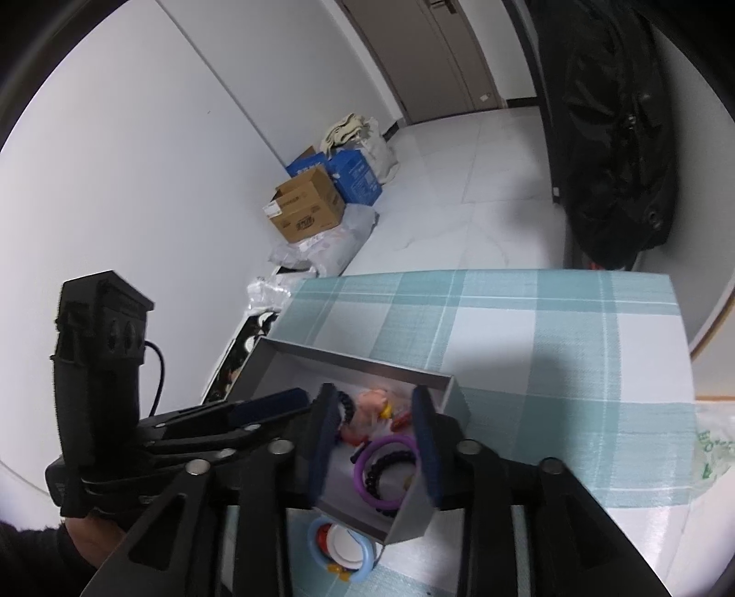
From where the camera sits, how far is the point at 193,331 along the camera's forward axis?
2.945 feet

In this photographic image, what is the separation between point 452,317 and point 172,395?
1.038 m

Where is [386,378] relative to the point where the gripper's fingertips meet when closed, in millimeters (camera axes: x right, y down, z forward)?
(7, 3, 59)

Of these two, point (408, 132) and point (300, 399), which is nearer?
point (300, 399)

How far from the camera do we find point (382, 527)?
15.1 cm

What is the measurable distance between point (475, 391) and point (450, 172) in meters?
1.320

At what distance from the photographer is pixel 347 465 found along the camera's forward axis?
197 millimetres

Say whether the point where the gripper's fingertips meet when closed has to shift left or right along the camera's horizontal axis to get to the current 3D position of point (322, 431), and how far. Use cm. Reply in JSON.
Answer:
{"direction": "left", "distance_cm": 1.8}

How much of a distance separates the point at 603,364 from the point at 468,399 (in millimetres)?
106

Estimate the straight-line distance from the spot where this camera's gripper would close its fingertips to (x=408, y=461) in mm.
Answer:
82

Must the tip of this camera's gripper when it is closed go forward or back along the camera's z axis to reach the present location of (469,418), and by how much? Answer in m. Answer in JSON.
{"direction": "forward", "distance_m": 0.052}

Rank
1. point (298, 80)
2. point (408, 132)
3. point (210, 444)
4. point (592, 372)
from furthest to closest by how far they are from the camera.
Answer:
point (408, 132) > point (298, 80) > point (592, 372) > point (210, 444)

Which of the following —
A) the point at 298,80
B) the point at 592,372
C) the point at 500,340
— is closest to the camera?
the point at 592,372

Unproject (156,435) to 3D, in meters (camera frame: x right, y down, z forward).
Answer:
(-0.126, 0.067, 0.117)

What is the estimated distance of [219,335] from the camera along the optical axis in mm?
990

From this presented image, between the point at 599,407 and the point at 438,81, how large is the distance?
7.883 feet

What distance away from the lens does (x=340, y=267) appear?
1.062 metres

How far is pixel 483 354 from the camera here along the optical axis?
207 mm

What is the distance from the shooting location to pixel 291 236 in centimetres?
112.0

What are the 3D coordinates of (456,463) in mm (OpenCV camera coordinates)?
(24, 42, 73)

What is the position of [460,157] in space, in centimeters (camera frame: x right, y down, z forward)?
(45.6, -85.5, 128.1)

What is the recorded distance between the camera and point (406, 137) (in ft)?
5.968

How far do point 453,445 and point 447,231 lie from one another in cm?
99.1

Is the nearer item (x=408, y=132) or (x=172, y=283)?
(x=172, y=283)

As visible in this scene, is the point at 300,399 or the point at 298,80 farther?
the point at 298,80

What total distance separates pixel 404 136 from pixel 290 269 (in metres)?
1.526

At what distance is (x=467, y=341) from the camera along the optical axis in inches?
8.70
